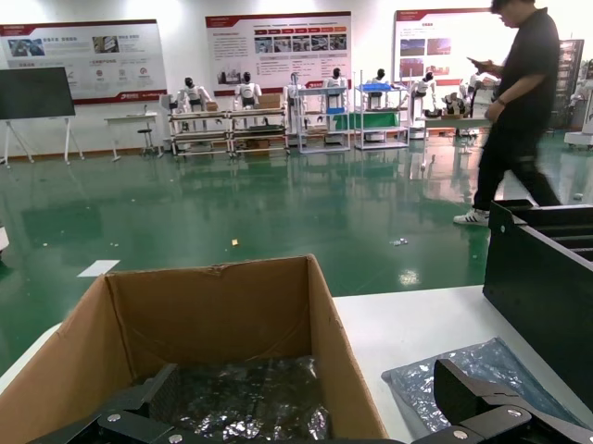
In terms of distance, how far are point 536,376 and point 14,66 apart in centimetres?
770.4

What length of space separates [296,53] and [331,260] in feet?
17.473

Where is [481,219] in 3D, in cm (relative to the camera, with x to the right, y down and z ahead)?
(154.0, -0.5, 297.4)

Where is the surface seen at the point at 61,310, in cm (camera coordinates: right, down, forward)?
(-138.6, 53.8, 214.7)

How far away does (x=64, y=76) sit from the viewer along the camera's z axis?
567.4 centimetres

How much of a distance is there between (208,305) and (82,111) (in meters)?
7.020

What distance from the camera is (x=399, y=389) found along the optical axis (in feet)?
1.386

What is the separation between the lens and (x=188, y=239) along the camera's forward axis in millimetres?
3036

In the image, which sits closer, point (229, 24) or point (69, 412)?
point (69, 412)

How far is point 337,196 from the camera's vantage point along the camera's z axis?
13.008ft

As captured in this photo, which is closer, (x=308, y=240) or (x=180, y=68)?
(x=308, y=240)

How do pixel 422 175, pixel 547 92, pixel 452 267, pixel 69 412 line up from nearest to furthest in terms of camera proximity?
pixel 69 412 → pixel 547 92 → pixel 452 267 → pixel 422 175

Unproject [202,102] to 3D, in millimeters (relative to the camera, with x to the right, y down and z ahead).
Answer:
(-1613, -2083, 6387)

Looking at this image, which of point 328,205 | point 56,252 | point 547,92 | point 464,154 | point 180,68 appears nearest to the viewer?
point 547,92

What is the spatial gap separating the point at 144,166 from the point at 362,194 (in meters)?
3.740

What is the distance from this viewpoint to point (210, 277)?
0.416 m

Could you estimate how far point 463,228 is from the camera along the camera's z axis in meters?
3.015

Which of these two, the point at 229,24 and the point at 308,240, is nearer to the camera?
the point at 308,240

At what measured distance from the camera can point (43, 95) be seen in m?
5.668

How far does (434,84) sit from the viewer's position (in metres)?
6.097

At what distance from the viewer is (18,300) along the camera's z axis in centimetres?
227.1

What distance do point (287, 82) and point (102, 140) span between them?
3.493 metres

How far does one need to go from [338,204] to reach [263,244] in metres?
1.145
